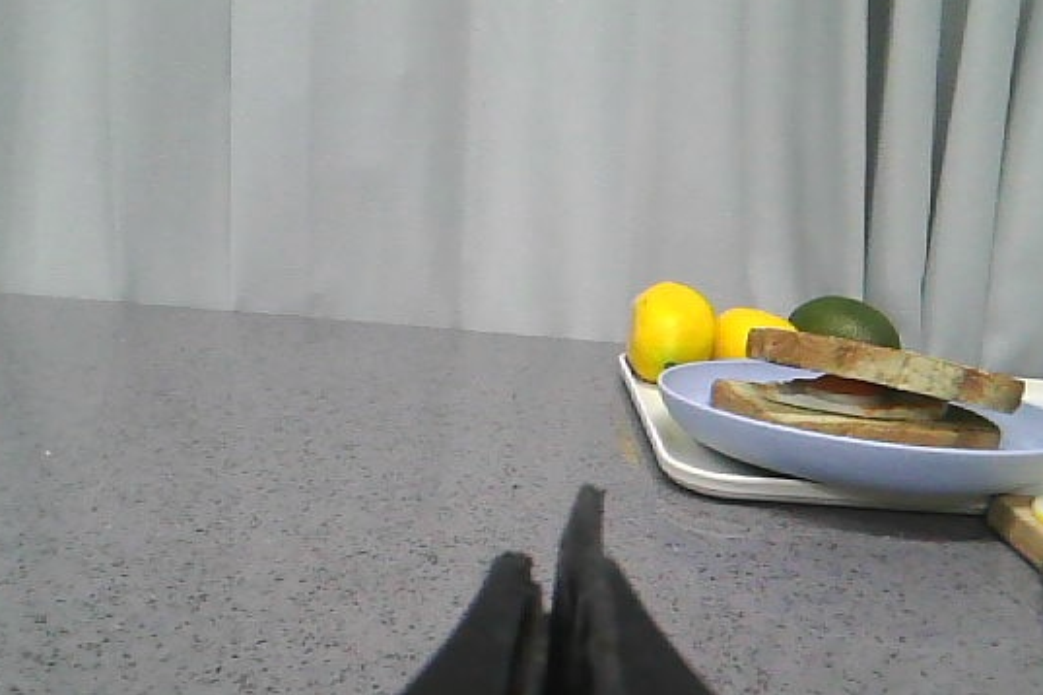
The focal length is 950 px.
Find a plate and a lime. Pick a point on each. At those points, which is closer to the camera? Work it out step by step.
Plate: at (874, 453), depth ≈ 43.2 cm
Lime: at (845, 321), depth ≈ 66.5 cm
Compare the depths: 43.2 < 66.5
Closer to the camera: plate
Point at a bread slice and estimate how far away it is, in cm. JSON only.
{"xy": [884, 365], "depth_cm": 48.9}
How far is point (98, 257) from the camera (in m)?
0.76
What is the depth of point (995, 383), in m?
0.49
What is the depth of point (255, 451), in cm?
48.5
